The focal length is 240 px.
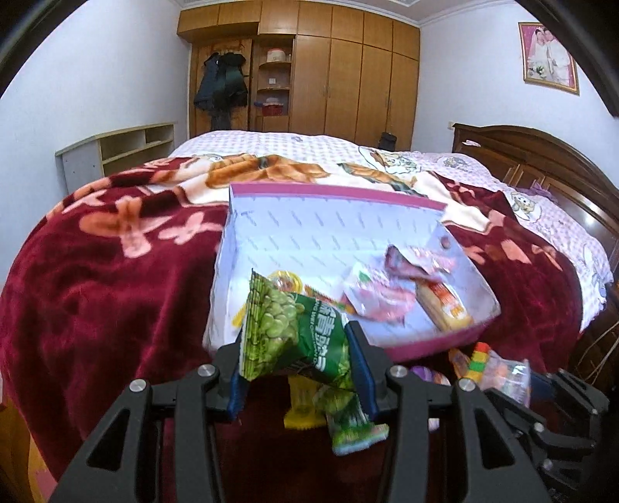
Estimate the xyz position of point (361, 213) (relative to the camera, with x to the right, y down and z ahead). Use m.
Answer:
(0.075, -0.061, 0.273)

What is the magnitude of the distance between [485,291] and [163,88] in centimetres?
304.9

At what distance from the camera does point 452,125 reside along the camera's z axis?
1.70 metres

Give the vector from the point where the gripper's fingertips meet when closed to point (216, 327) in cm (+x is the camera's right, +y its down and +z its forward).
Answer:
(-6.1, 1.3, 3.5)

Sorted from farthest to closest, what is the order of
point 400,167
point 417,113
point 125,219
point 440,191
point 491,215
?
point 417,113 → point 400,167 → point 440,191 → point 491,215 → point 125,219

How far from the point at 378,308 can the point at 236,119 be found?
3.35m

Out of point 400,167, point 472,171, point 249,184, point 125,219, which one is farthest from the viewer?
point 472,171

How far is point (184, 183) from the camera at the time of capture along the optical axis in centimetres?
41.4

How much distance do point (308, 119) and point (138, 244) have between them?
2.73m

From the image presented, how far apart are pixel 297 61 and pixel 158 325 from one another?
2.97 meters

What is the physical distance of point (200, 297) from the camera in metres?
0.22

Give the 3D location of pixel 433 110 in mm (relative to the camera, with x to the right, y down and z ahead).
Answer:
(1567, -1795, 2013)

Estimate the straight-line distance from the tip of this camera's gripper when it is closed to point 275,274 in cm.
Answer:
11.1

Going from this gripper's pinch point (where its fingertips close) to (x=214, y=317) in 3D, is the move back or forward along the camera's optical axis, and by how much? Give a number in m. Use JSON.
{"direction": "forward", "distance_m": 0.032}

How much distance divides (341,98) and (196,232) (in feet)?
9.26

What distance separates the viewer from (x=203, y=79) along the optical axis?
7.418 ft

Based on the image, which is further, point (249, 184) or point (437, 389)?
point (249, 184)

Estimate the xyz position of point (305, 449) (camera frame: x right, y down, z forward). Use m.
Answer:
(0.005, 0.140, 0.140)

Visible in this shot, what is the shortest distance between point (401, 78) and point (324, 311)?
3.32 meters

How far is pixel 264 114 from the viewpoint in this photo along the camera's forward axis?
8.503 feet

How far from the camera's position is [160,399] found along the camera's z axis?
63 millimetres

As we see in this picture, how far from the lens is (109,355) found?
145 mm

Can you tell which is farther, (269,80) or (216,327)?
(269,80)

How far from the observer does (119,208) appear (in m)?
0.28

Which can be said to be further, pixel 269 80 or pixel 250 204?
pixel 269 80

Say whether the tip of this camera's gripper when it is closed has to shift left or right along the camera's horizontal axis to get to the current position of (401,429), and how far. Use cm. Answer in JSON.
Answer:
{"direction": "right", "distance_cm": 2.9}

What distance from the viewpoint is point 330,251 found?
30.3cm
